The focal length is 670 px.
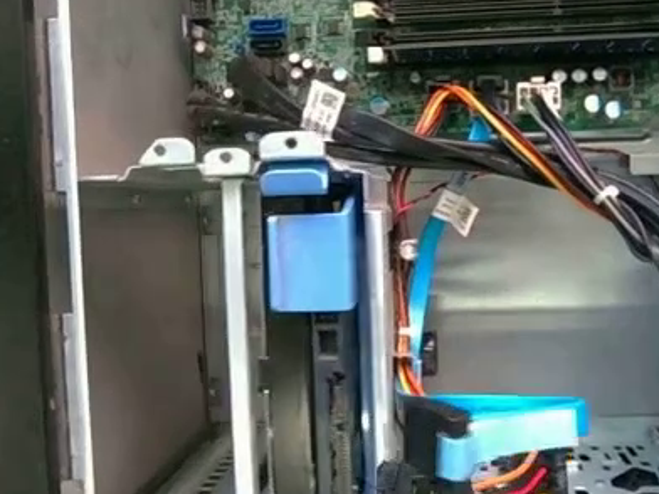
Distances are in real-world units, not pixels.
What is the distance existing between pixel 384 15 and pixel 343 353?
0.572 ft

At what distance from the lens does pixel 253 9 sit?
31.6 centimetres

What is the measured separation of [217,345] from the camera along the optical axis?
1.128 feet

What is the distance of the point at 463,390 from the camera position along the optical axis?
13.07 inches

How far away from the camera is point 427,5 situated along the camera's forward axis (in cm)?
29.7

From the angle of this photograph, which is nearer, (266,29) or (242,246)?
(242,246)

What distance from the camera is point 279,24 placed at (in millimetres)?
310

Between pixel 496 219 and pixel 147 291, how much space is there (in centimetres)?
16.6

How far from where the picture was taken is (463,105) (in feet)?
0.976

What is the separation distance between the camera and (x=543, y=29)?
289 mm

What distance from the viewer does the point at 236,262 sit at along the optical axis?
0.184 m

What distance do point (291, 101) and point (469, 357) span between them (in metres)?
0.159

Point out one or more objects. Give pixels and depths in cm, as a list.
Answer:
- disk (308, 261): 17.9 cm
- blue flat connector (510, 422): 17.1 cm

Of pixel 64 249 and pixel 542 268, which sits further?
pixel 542 268

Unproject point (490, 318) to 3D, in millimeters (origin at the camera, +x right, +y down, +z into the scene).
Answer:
(80, 36, 327)

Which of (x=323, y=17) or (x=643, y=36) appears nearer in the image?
(x=643, y=36)

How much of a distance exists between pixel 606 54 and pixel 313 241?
0.191 metres

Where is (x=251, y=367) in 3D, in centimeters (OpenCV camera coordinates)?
(-2.1, 3.3, 18.8)
